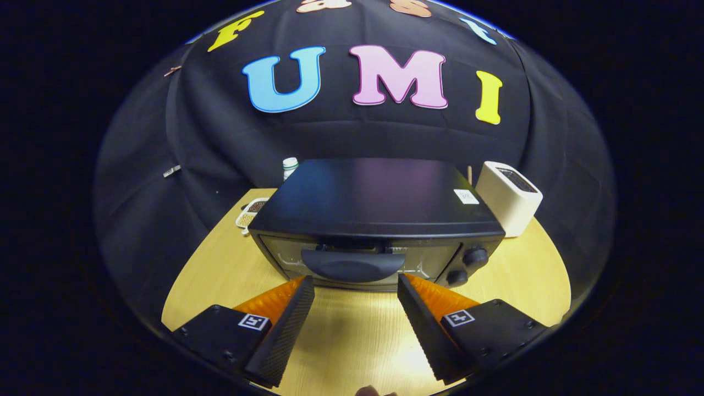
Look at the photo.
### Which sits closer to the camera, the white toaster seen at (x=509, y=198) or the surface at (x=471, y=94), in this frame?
the white toaster seen at (x=509, y=198)

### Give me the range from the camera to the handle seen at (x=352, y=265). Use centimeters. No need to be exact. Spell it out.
seventeen centimetres

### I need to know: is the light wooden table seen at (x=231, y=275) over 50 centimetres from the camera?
no

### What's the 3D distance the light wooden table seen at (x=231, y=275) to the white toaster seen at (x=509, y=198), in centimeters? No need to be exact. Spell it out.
seventy centimetres

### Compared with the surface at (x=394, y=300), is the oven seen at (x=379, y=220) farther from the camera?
no

